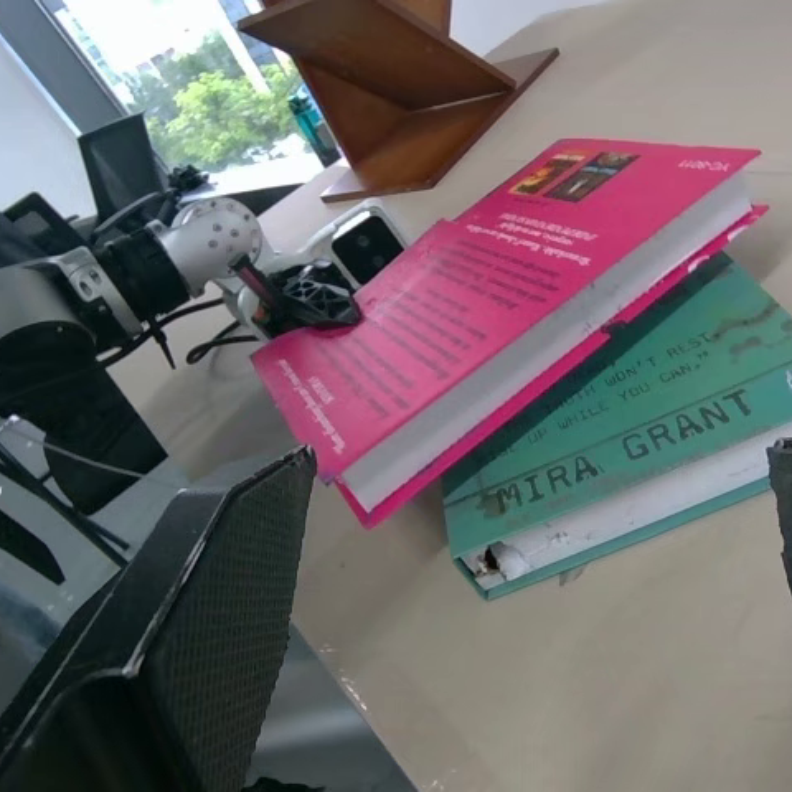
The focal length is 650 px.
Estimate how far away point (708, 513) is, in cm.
24.1
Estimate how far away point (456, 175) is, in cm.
61.0
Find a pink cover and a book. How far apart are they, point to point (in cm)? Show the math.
Pink cover: at (484, 276), depth ≈ 30.7 cm
Book: at (652, 436), depth ≈ 25.3 cm
Difference across the image ≈ 9.7 cm
Depth difference = 30.7 − 25.3 = 5.4 cm
Distance = √(difference across the image² + depth difference²) = √(9.7² + 5.4²) = 11.1 cm
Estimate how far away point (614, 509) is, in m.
0.25
